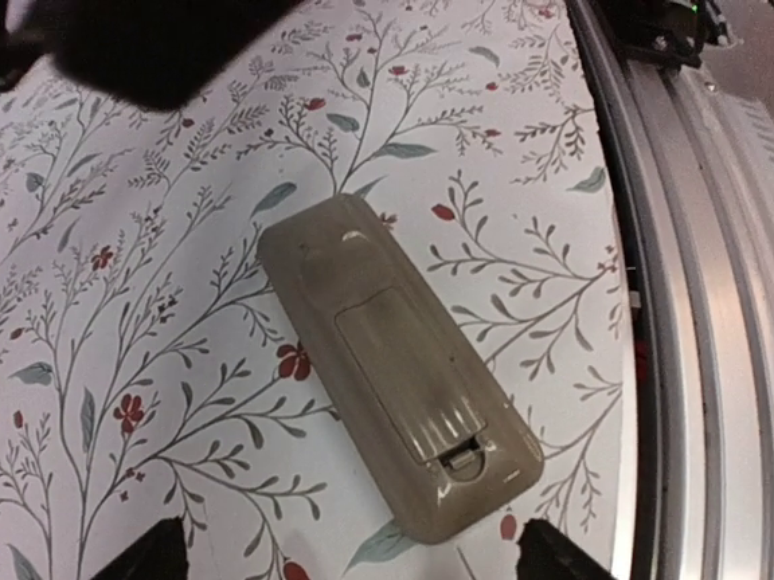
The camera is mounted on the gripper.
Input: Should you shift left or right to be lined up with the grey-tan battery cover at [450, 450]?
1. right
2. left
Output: 1. right
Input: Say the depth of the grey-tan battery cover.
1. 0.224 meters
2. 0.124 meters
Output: 2. 0.124 meters
